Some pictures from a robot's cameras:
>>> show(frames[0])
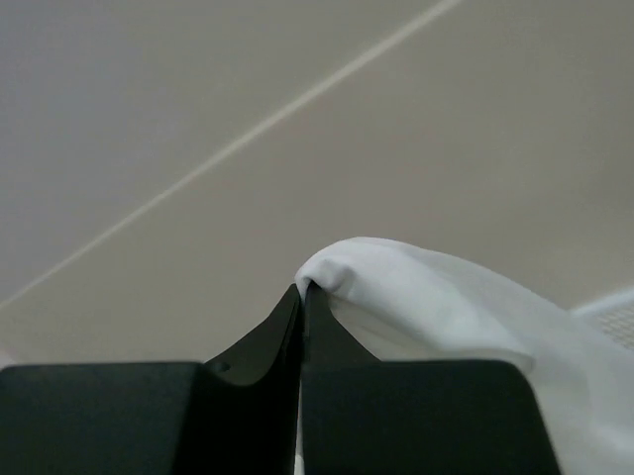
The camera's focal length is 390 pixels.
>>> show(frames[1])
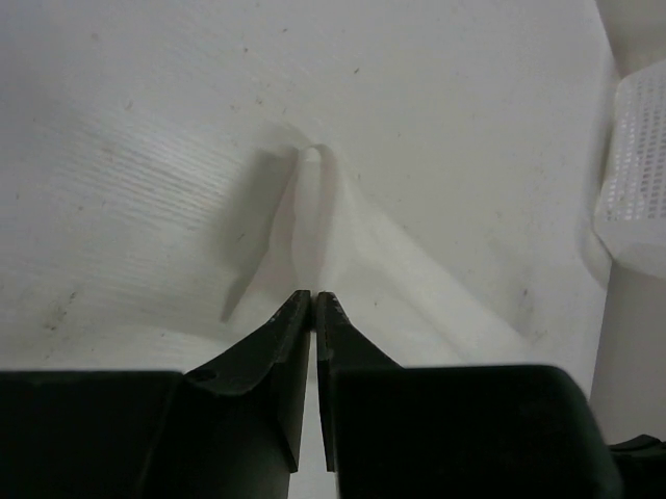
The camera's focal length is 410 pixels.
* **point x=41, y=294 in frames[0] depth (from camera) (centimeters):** 63.3
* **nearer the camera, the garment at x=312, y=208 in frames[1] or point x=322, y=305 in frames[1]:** point x=322, y=305 in frames[1]
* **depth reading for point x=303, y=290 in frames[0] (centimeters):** 13.8
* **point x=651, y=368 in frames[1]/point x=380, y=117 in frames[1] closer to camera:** point x=380, y=117 in frames[1]
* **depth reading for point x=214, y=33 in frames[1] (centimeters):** 18.4
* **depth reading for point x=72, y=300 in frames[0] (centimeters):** 63.5
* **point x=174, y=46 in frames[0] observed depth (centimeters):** 41.3
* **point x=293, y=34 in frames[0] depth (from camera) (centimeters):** 39.8
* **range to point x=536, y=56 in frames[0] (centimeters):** 37.9
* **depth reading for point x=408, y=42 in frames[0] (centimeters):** 38.4
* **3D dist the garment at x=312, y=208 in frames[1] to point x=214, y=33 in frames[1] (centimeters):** 9.8
